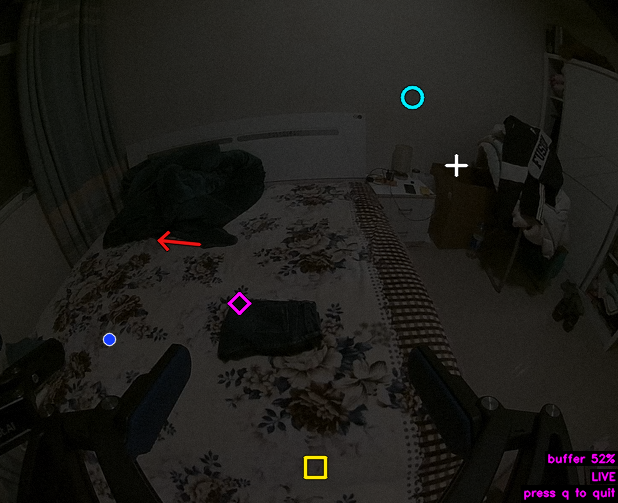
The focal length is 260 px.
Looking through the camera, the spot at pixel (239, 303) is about 0.78 m away.
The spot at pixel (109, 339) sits 0.69 m from the camera.
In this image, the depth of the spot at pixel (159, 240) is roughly 1.18 m.
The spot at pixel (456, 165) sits 1.89 m from the camera.
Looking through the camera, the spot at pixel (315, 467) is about 0.44 m away.
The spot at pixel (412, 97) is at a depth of 1.57 m.
